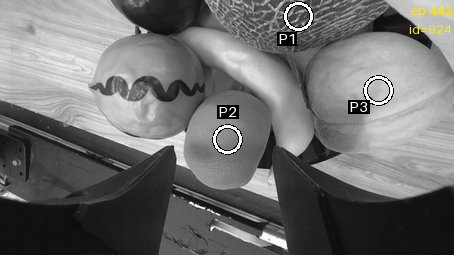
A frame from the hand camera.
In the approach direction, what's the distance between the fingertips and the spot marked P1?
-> 21 millimetres
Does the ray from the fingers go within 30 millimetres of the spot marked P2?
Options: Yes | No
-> Yes
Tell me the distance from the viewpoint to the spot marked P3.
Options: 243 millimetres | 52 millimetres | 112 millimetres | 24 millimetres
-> 112 millimetres
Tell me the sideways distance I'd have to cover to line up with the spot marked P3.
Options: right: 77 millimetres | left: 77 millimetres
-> right: 77 millimetres
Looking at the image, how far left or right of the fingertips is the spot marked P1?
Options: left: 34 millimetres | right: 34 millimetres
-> right: 34 millimetres
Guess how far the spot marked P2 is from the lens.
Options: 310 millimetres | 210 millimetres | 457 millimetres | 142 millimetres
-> 142 millimetres
